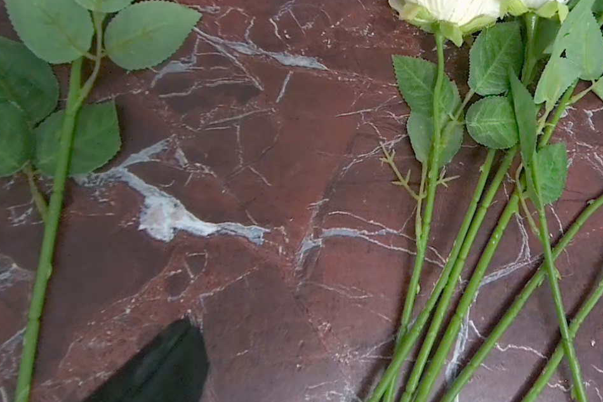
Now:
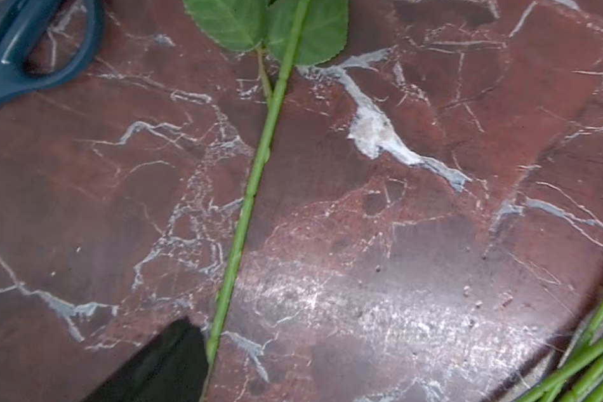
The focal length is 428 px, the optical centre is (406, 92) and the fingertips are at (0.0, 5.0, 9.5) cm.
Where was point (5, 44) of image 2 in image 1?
out of view
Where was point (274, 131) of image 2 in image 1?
[55, 246]
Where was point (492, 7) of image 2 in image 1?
[256, 83]
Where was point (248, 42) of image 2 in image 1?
[12, 165]
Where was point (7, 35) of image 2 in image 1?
out of view
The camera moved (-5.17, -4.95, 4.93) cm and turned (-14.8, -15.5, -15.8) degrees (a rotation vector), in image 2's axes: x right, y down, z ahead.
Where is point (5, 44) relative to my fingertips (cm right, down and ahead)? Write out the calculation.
Same point in image 1: out of view, so can't triangulate
Depth ≈ 19.3 cm
Right of the camera ≈ -18.2 cm
Down from the camera ≈ -2.0 cm
Offset = (right, down, depth) - fingertips = (-18.2, -2.0, 19.3) - (0.0, 5.0, 9.5) = (-18.2, -7.0, 9.8) cm
If I closed now, would that point be between the fingertips? no
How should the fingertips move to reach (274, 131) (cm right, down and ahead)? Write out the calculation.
Same point in image 1: (55, 246)
Lens distortion: small, but non-square pixels can throw off triangulation
Depth ≈ 21.4 cm
Right of the camera = (x - centre x) × depth / focal length = (274 - 406) × 21.4 / 428 = -6.6 cm
Down from the camera = (y - centre y) × depth / focal length = (131 - 92) × 21.4 / 428 = 1.9 cm
Offset = (right, down, depth) - fingertips = (-6.6, 1.9, 21.4) - (0.0, 5.0, 9.5) = (-6.6, -3.1, 11.9) cm
If I closed now, would that point be between the fingertips? no
